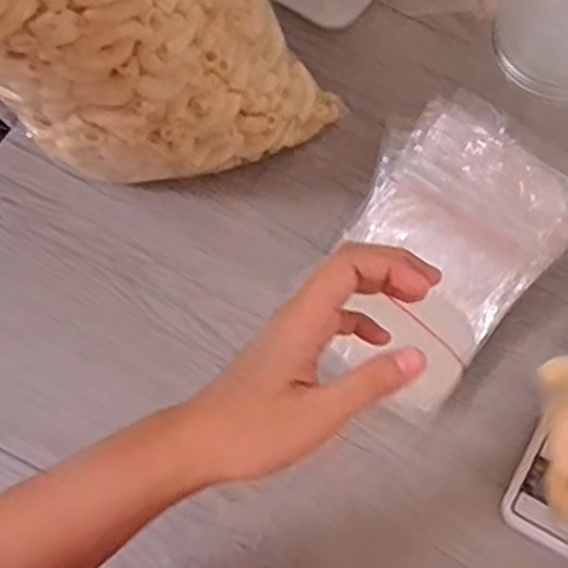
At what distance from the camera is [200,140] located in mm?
540

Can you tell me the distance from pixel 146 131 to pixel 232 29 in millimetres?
84

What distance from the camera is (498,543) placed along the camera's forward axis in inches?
19.53

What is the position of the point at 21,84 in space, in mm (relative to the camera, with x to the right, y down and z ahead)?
(-143, -110, 443)

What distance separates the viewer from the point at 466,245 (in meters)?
0.517

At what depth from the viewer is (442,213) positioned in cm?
52.2

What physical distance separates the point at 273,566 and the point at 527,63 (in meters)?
0.373

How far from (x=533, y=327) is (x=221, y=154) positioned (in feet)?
0.818

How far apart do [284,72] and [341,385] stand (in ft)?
1.004

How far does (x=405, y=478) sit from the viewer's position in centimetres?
51.5

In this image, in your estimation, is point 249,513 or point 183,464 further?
point 249,513

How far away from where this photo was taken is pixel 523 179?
0.494 metres

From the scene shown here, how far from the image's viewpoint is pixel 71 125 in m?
0.490

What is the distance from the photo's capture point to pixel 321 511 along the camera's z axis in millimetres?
519

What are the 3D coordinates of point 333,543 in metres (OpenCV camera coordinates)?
(0.033, 0.166, 0.514)

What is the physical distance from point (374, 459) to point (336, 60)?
1.005 feet

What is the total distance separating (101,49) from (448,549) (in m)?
0.364

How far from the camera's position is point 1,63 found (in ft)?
1.385

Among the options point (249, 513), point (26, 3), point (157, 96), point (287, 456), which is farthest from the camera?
point (249, 513)

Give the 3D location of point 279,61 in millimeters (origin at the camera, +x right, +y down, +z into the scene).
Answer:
(-3, -159, 555)

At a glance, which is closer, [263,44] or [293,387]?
[293,387]

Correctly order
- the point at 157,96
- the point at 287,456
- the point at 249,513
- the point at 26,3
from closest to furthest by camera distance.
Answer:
the point at 287,456
the point at 26,3
the point at 157,96
the point at 249,513

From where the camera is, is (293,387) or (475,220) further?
(475,220)
